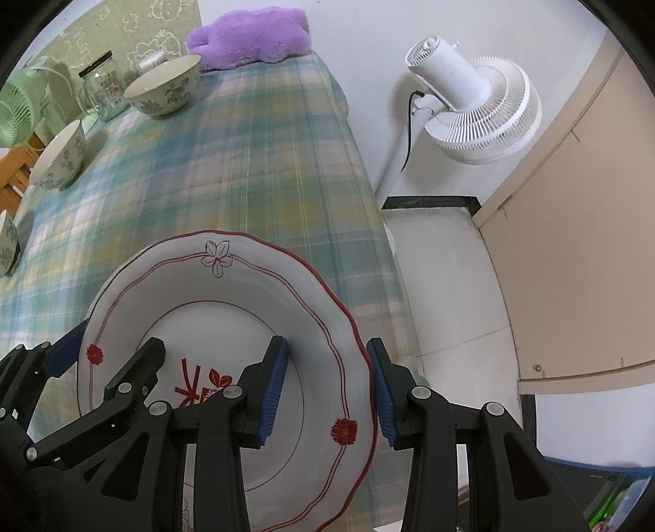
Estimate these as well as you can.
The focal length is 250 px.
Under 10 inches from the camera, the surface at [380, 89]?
no
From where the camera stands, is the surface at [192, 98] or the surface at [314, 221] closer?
surface at [314, 221]
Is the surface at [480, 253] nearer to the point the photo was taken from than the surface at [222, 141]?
no
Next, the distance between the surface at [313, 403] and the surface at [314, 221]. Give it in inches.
5.5
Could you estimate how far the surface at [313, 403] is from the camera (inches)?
4.3
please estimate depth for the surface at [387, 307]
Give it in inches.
7.2
